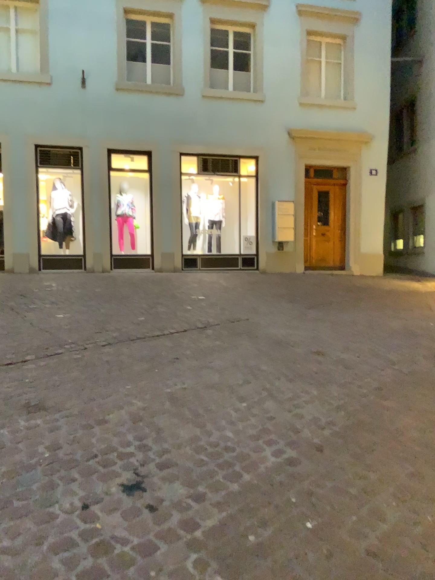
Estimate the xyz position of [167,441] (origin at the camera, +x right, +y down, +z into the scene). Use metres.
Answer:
(-0.26, 0.85, 2.58)

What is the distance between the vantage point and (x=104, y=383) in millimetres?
3408

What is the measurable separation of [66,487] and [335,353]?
9.19ft

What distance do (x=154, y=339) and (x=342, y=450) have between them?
238 centimetres

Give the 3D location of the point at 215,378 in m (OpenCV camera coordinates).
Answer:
(-0.01, 0.71, 3.58)

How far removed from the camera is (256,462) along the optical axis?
7.91 feet

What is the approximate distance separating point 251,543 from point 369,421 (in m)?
1.37

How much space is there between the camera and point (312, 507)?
6.71 feet

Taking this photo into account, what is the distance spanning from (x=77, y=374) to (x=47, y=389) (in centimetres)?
35

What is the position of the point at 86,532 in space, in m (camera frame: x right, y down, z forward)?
(-0.51, 0.97, 1.86)

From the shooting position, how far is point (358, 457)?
97.5 inches

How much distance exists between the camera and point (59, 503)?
202 centimetres

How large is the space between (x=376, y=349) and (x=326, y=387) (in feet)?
4.12

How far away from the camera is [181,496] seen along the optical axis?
2107 millimetres

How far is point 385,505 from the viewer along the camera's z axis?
2.07m

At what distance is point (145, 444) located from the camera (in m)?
2.54

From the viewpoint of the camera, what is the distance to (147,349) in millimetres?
4238
